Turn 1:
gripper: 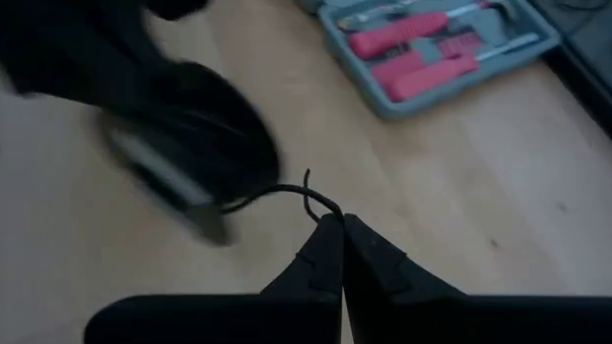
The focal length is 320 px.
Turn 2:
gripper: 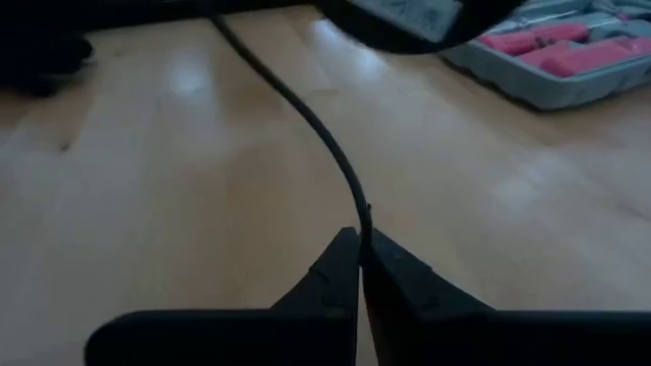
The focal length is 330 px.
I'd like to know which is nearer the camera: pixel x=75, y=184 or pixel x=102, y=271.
pixel x=102, y=271
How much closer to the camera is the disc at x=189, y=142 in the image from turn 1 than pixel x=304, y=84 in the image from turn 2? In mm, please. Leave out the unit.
123
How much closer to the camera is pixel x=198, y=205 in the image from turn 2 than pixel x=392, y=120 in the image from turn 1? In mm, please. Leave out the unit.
113
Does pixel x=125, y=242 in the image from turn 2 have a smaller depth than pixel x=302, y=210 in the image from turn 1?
Yes
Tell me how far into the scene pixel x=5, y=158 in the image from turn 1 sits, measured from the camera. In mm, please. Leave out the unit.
228
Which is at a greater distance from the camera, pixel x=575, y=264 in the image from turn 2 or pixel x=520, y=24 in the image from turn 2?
pixel x=520, y=24 in the image from turn 2
